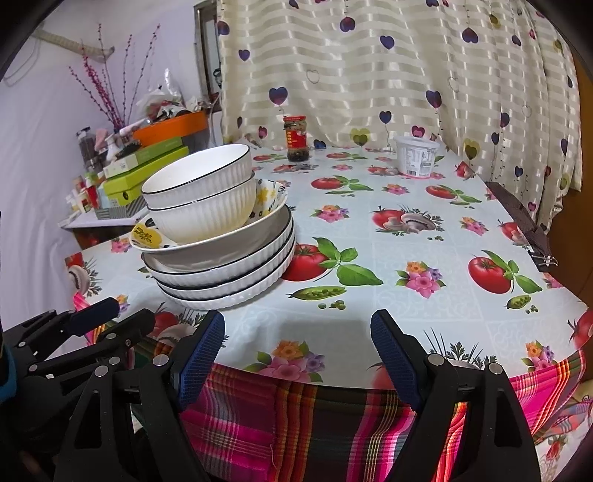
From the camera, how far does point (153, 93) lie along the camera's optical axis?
1.878 ft

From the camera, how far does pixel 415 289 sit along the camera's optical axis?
0.702 ft

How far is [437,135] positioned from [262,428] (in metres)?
0.87

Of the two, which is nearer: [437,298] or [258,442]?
[258,442]

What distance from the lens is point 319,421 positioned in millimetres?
138

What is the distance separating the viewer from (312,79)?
1.872 ft

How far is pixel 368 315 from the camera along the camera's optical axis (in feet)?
0.65

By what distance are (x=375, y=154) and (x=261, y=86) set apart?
0.45 metres

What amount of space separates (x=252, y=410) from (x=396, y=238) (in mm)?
265

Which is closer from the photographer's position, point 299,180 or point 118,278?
point 118,278

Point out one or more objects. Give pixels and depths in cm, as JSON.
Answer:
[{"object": "sauce jar", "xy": [295, 139], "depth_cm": 58.3}, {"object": "white tub", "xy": [416, 155], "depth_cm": 43.0}, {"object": "table", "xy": [407, 259], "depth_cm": 25.1}]

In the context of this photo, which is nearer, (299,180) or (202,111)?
(299,180)

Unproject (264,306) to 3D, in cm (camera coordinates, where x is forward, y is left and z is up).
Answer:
(22.0, 3.1, -5.4)

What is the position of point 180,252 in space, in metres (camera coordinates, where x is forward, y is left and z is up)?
(0.170, 0.094, -0.001)

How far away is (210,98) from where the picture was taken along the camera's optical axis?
28.15 inches

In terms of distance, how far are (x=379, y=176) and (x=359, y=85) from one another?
0.36m

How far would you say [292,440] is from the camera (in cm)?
14.2

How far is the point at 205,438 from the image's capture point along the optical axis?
0.14m
